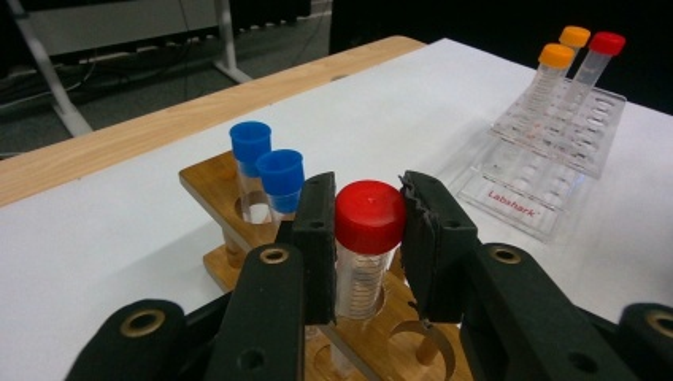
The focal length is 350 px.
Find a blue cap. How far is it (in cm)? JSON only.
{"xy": [251, 132], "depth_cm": 13.9}
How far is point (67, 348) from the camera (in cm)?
18.6
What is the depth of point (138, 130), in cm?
37.4
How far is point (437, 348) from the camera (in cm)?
12.1
